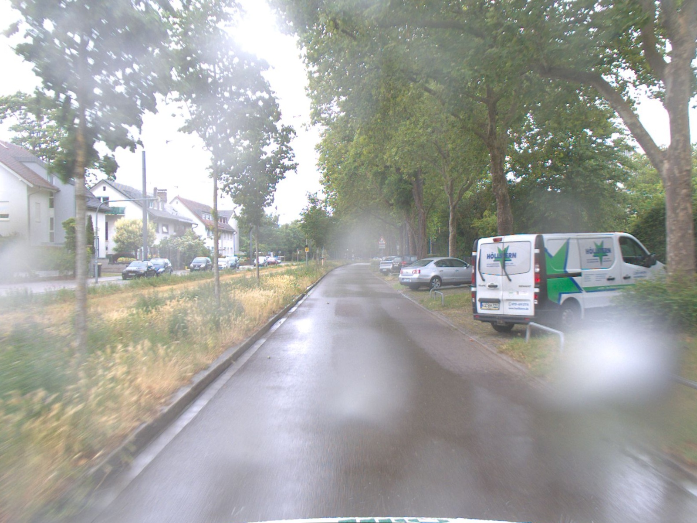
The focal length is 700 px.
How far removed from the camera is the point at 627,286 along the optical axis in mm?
13947

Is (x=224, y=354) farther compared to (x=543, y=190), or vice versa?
(x=543, y=190)

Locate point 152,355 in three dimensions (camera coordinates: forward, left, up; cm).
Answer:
(766, 213, -97)

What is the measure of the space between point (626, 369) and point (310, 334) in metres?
6.66

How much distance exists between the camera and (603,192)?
1227 inches

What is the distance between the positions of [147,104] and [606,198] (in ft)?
91.5

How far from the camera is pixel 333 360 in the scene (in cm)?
1065

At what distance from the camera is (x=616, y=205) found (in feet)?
105

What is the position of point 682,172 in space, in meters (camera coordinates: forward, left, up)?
(12.14, -5.81, 1.47)

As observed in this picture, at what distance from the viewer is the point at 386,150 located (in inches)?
1344

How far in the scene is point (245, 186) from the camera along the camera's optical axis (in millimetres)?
21411

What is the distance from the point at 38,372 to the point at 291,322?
1115 centimetres

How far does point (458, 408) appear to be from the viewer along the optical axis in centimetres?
733

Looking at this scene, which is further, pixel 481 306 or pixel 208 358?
pixel 481 306

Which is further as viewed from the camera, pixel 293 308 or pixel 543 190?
pixel 543 190

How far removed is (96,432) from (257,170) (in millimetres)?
16515

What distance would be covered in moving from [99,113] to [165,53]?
1.03 meters

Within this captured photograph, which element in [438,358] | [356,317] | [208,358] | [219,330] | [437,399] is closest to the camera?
[437,399]

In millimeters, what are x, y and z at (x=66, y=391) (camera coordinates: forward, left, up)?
(5105, 2035, -894)

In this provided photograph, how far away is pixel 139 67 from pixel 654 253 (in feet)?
37.7

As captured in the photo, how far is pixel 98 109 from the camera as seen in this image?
7755mm

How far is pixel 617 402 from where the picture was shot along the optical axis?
720 cm

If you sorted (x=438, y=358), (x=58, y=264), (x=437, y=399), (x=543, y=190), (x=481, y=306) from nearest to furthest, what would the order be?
(x=437, y=399), (x=438, y=358), (x=481, y=306), (x=543, y=190), (x=58, y=264)
